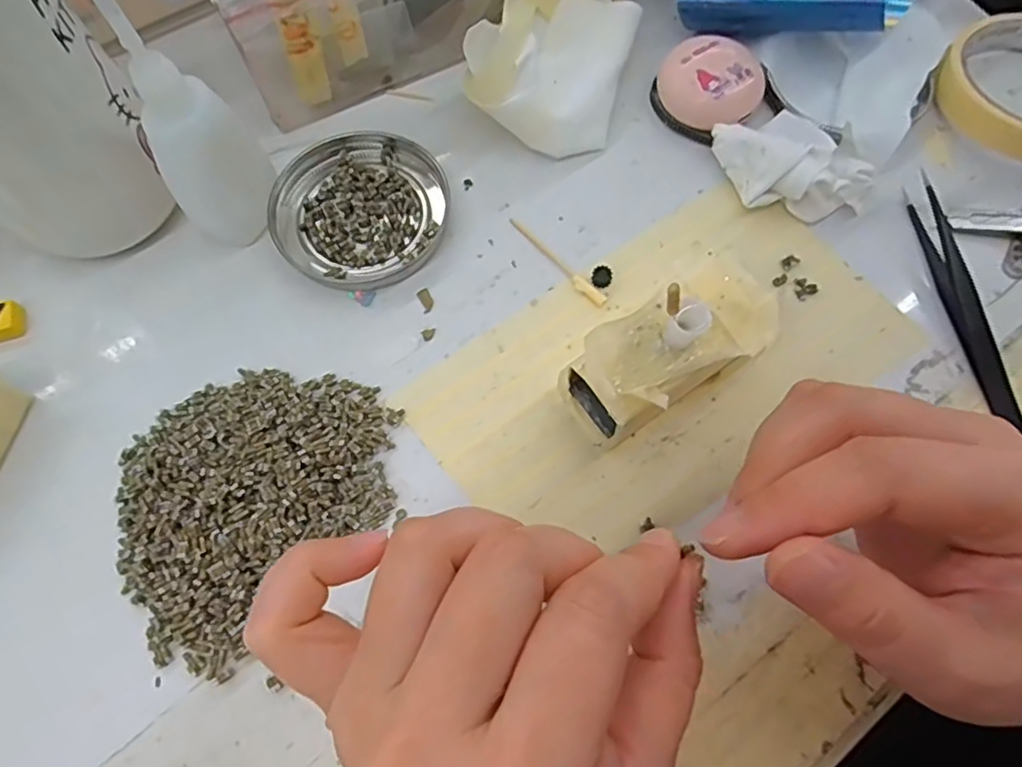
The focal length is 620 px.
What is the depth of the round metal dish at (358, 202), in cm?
28.4
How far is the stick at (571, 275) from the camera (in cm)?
27.6
